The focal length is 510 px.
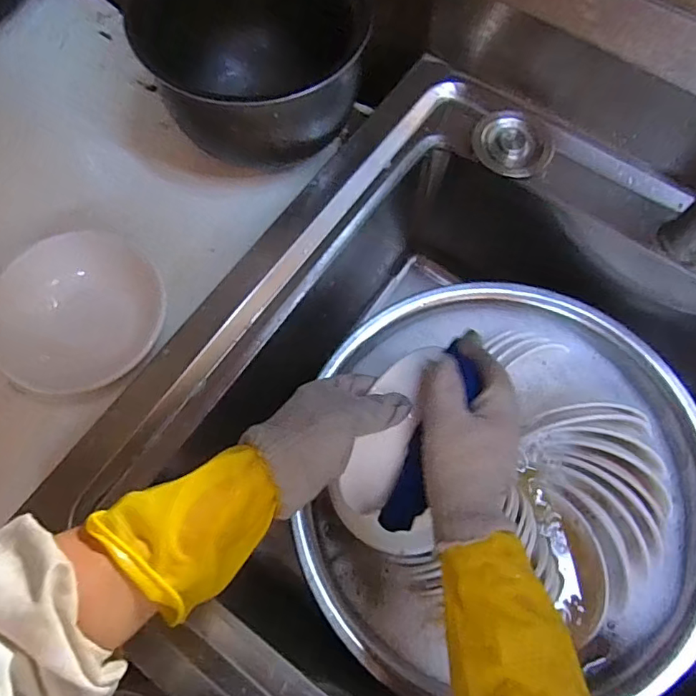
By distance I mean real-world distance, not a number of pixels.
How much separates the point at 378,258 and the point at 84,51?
1.550 feet

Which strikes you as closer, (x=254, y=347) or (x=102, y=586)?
(x=102, y=586)

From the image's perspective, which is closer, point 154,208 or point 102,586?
point 102,586

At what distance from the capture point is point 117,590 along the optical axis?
300 mm

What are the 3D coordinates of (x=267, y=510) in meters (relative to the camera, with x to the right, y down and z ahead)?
(-0.056, 0.113, 0.357)

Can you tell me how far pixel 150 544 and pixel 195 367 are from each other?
0.652 feet

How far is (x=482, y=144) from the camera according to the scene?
55.8cm

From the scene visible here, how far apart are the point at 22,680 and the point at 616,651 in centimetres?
52.7

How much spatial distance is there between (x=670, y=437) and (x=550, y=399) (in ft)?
0.445

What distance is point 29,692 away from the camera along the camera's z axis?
26.2 cm

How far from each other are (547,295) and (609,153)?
170 mm

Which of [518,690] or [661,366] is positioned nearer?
[518,690]

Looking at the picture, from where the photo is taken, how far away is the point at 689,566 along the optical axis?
1.767 feet

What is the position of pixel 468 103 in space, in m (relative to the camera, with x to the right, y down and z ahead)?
(0.136, -0.275, 0.574)

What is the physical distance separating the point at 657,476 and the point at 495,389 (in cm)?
31.8

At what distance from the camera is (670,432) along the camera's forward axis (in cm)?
58.8

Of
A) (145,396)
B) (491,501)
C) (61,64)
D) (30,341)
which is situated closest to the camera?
(491,501)

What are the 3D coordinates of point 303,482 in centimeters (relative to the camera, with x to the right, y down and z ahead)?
(-3.1, 9.6, 36.2)

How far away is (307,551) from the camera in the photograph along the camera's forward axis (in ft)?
1.740

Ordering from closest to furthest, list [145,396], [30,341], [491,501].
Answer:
1. [491,501]
2. [145,396]
3. [30,341]

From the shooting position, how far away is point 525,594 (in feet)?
1.073

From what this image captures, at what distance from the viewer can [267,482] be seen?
34.8 centimetres

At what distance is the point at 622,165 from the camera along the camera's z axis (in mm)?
547
